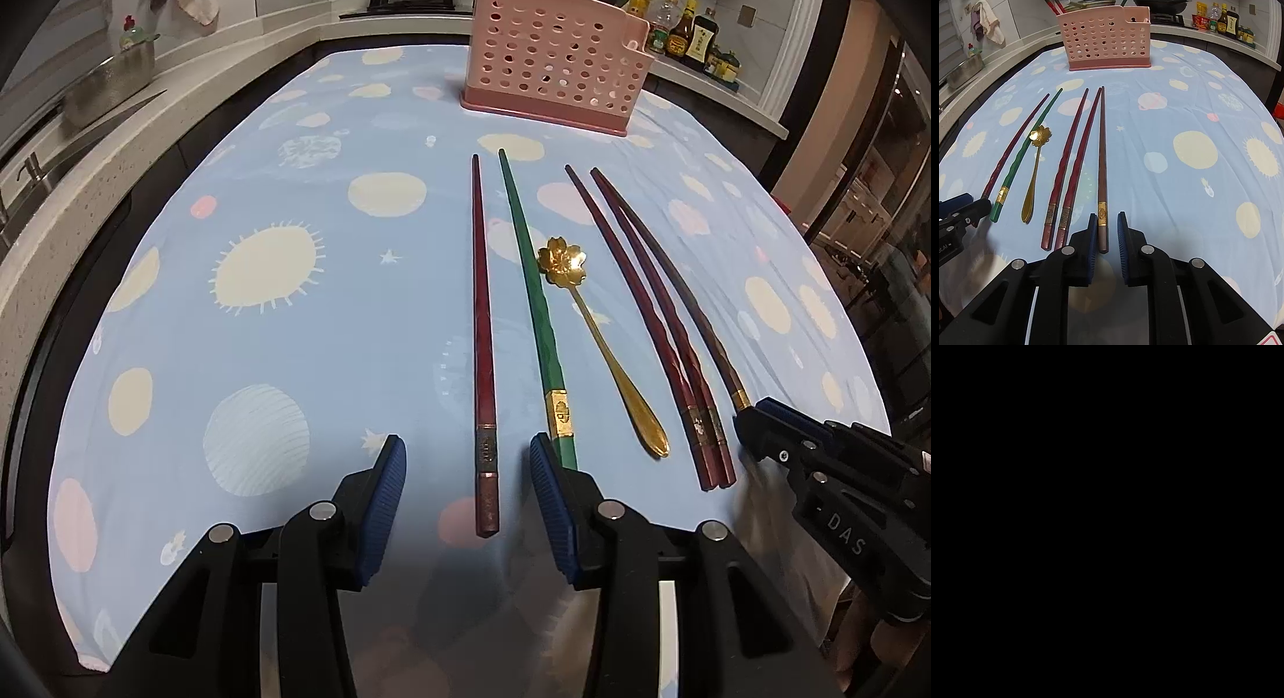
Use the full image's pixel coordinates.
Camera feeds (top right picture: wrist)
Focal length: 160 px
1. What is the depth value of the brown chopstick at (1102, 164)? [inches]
6 in
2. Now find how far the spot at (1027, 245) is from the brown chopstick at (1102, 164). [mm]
101 mm
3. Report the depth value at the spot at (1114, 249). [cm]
11 cm
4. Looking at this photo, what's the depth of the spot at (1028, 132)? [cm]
20 cm
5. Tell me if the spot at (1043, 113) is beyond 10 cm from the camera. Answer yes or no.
yes
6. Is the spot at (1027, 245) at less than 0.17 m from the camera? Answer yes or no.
yes
